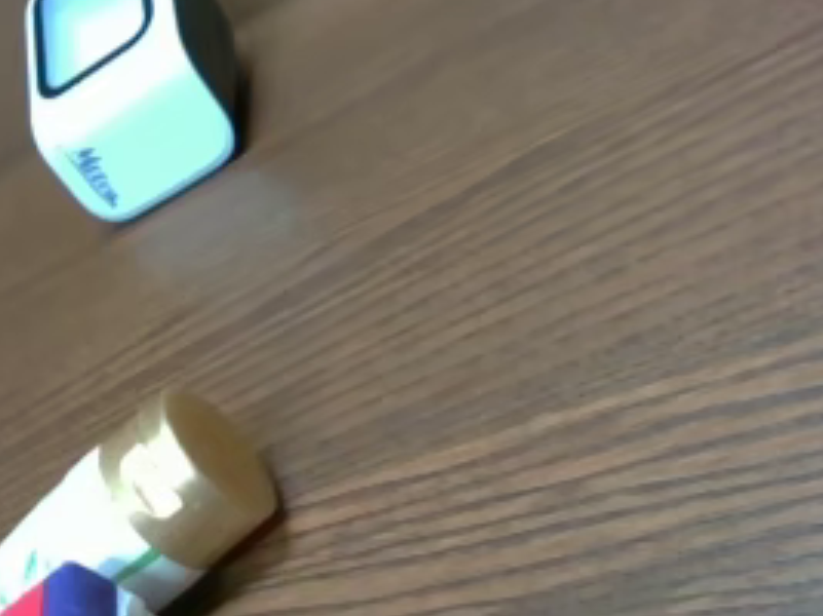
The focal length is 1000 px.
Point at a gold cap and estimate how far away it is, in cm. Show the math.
Position in the image: (186, 478)
Endpoints: (134, 416), (237, 539)
Size in the image = √((237 − 134)² + (539 − 416)²) = 160 px
Physical size ≈ 4.5 cm
Depth = focal length × physical size ÷ size in the image = 1000 × 4.5 ÷ 160 = 28.1 cm
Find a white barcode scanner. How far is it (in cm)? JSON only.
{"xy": [131, 56], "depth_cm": 45.1}
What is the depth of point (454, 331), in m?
0.307
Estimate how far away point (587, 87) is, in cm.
34.9
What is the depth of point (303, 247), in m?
0.389
